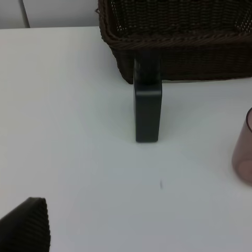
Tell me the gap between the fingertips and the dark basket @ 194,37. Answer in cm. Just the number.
38.8
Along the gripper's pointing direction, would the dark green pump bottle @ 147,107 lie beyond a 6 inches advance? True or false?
True.
